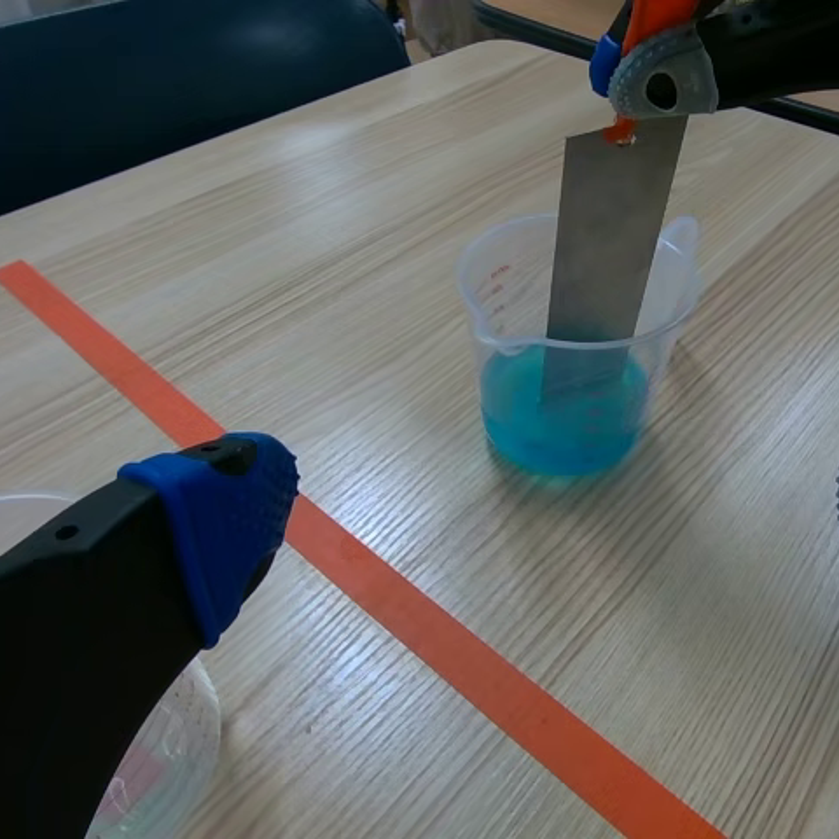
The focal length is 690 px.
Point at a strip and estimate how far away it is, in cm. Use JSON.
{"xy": [623, 794], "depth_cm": 22.3}
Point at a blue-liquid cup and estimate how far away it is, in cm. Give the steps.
Pixel: (565, 402)
Edge pixels: (474, 345), (673, 345)
Size in the image = 673 - 474 = 199 px
Actual size ~ 7.8 cm
Depth = focal length * actual size / size in the image = 690 * 7.8 / 199 = 27.0 cm
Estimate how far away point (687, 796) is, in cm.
22.2
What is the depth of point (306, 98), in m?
0.629
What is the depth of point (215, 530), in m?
0.092
